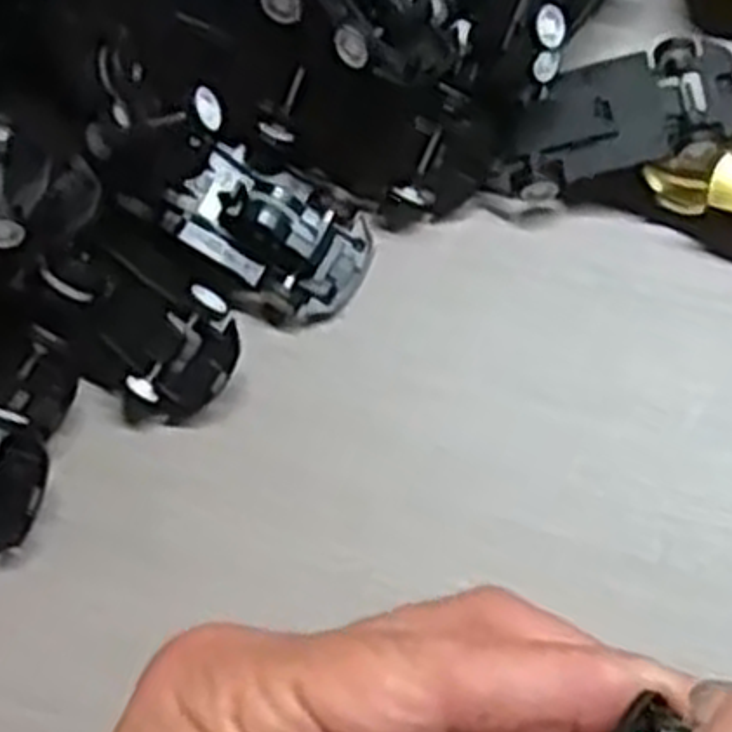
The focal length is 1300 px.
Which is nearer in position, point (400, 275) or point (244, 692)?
point (244, 692)

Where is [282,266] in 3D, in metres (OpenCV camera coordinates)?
(-0.019, -0.023, 0.306)

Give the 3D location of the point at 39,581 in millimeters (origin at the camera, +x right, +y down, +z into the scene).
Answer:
(-72, 48, 296)

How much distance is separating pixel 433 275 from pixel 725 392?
0.07 meters

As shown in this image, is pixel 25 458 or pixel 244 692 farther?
pixel 25 458

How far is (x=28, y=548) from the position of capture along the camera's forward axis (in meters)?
0.30

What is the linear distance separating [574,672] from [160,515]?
129 mm

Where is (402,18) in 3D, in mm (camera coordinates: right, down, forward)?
(8, -75, 283)

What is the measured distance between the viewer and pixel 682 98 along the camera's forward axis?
304mm

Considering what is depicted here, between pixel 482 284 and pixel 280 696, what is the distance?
0.452 ft

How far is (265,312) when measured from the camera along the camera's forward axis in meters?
0.31

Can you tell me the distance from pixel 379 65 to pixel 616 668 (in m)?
0.14

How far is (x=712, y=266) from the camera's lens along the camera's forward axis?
0.31m

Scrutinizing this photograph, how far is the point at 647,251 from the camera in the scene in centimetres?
31.1

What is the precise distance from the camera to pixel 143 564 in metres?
0.30

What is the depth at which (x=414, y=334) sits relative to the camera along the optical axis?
1.015 ft

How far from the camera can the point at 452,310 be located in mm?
311

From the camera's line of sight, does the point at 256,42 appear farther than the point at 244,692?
Yes

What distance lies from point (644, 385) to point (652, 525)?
0.110 feet

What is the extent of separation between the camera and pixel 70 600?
0.29 m

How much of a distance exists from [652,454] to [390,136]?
0.10m
